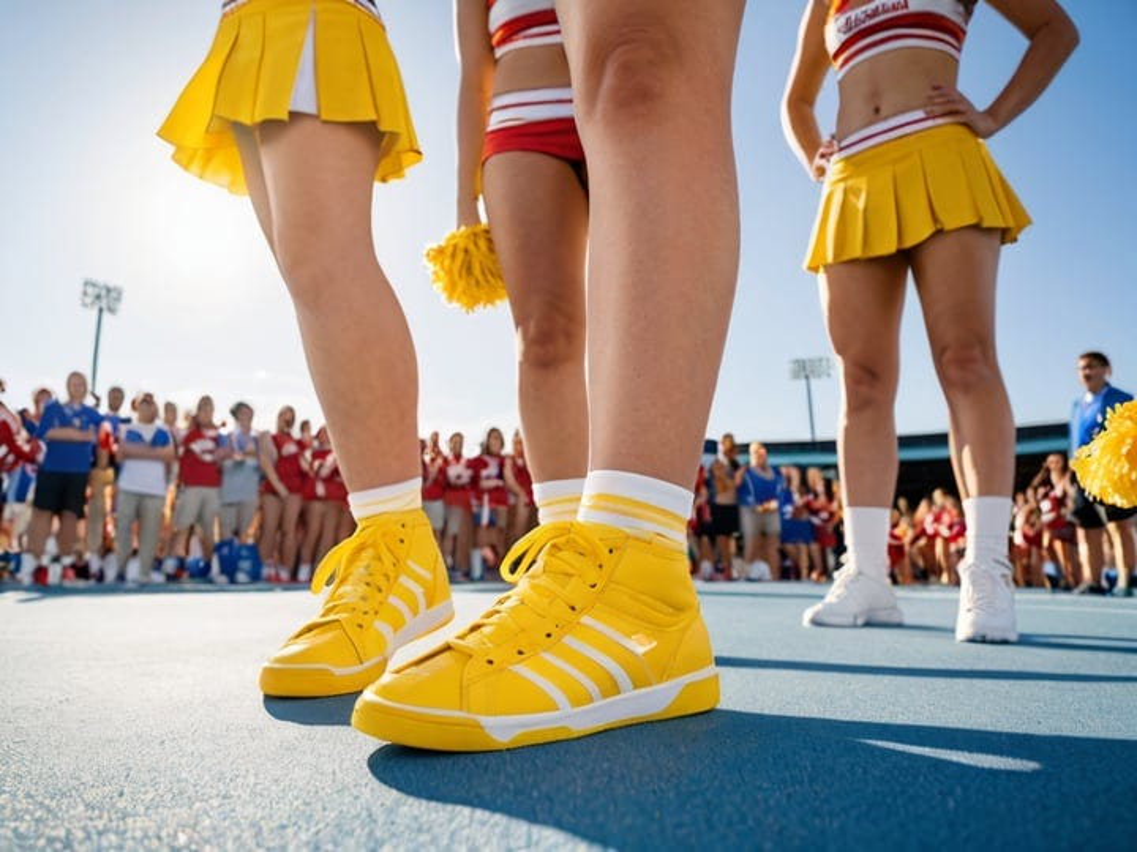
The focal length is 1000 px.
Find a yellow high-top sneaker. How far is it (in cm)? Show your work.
Position in the image: (558, 649)
Opposite edges: (359, 728), (697, 598)
Apparent size = sqrt((697 - 359)^2 + (728 - 598)^2) = 362 px
True size: about 28.5 cm
Distance = focal length * true size / apparent size = 1000 * 28.5 / 362 = 78.7 cm
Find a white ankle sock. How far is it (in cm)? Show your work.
Position in the image: (637, 504)
Opposite edges: (585, 493), (689, 516)
Apparent size = sqrt((689 - 585)^2 + (516 - 493)^2) = 107 px
True size: about 8.9 cm
Distance = focal length * true size / apparent size = 1000 * 8.9 / 107 = 83.2 cm
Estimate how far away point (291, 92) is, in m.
1.137
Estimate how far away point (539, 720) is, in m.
0.743
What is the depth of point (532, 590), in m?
0.804
